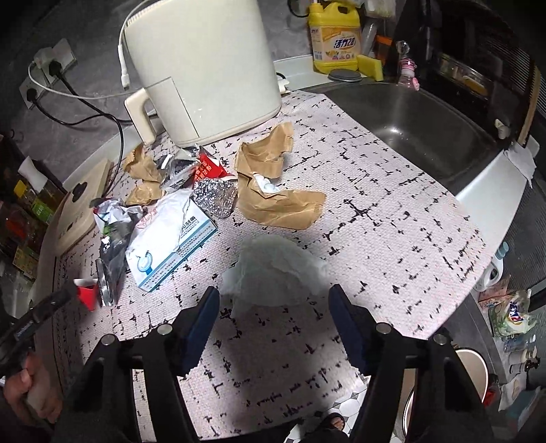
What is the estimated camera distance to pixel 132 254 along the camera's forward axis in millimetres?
188

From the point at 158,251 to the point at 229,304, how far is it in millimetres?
89

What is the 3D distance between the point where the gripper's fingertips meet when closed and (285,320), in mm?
48

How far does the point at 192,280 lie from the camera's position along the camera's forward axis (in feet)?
0.637

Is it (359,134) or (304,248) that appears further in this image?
(359,134)

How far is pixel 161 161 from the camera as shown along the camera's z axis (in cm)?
28.2

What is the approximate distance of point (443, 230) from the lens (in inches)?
6.45

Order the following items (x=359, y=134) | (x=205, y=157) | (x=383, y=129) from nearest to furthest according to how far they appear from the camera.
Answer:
(x=205, y=157) → (x=359, y=134) → (x=383, y=129)

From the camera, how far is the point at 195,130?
27.1 cm

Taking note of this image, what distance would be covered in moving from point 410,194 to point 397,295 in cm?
11.2

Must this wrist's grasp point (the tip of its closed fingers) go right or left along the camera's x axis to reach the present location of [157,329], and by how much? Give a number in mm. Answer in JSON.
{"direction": "left", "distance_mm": 50}

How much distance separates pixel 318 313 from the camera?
15.9 cm

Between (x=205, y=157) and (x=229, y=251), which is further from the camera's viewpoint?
(x=205, y=157)

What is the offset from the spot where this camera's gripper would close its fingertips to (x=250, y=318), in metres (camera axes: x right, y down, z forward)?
(-0.020, 0.036, 0.037)

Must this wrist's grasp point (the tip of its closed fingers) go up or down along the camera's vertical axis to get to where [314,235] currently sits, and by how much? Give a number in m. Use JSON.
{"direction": "up", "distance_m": 0.034}

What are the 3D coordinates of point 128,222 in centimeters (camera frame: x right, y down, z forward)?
(-17.9, -1.4, 21.5)

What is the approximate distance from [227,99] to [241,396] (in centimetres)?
34.0

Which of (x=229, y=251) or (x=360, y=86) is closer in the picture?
(x=229, y=251)

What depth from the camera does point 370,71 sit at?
37.4cm

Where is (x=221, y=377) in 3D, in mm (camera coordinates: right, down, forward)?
(-43, 121, 142)

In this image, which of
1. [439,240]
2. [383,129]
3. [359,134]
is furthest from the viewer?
[383,129]

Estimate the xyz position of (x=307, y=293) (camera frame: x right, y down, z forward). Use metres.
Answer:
(0.029, 0.050, 0.169)

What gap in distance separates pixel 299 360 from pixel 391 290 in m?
0.095

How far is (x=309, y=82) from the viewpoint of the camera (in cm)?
39.7

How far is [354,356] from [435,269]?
0.148m

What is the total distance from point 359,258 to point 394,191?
0.090 meters

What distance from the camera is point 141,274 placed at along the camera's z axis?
0.594 ft
